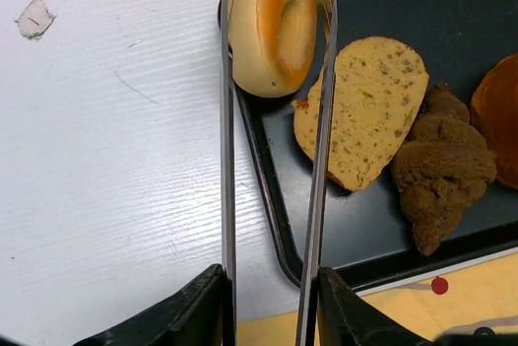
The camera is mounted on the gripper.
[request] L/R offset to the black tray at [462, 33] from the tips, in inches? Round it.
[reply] right 6
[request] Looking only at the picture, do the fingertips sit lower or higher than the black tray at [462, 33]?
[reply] lower
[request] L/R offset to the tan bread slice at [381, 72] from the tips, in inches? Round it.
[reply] right 3
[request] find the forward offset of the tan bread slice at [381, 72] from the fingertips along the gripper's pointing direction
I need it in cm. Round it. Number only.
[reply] 18
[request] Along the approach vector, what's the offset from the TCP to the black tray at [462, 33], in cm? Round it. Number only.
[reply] 24
